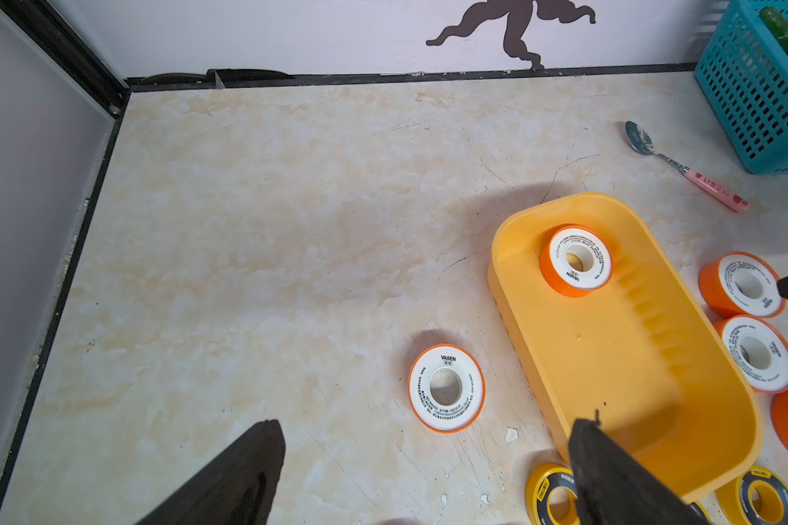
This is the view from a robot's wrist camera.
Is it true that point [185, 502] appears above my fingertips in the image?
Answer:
No.
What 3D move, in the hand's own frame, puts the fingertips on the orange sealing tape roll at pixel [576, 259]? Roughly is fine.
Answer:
Go 18 centimeters to the right, 6 centimeters down and 25 centimeters forward.
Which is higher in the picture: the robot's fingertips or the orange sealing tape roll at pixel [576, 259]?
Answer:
The orange sealing tape roll at pixel [576, 259] is higher in the picture.
